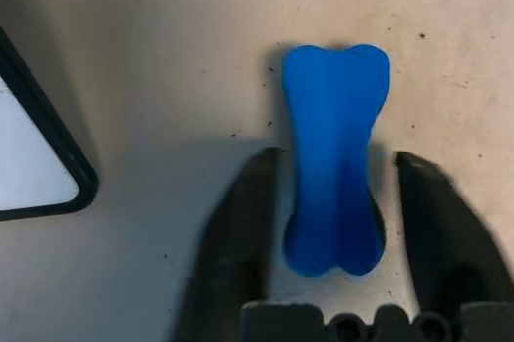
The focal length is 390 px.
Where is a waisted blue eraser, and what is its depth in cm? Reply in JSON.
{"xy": [334, 87], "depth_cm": 11.4}
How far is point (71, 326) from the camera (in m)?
0.14
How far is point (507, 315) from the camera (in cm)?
6.3
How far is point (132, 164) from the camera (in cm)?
13.6
